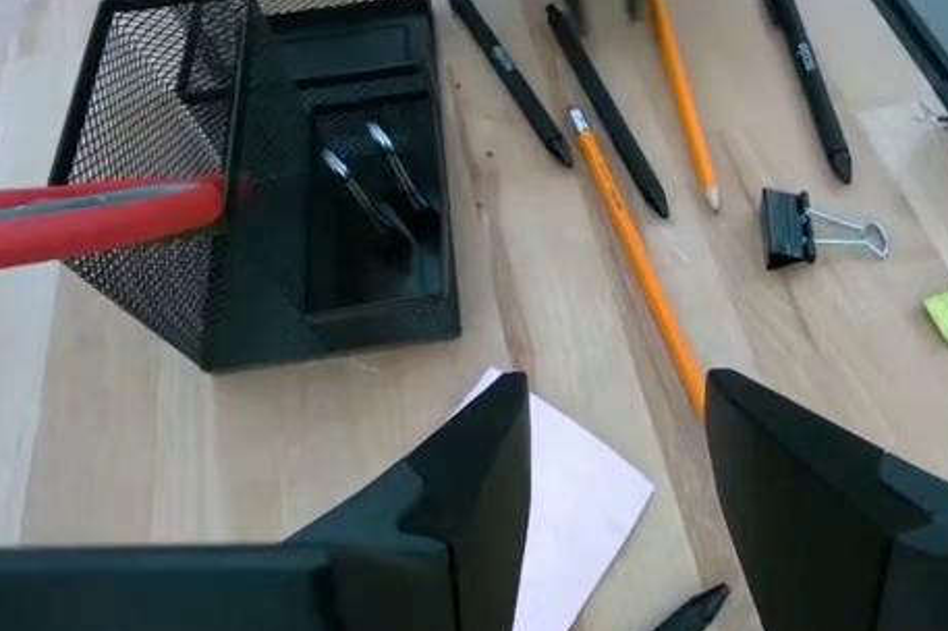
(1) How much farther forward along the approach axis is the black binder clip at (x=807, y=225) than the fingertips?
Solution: Around 17.2 cm to go.
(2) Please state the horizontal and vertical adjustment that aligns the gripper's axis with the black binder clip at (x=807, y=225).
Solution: To line the gripper up with the black binder clip at (x=807, y=225) in its own frame, it should move 9.6 cm right and 2.0 cm down.
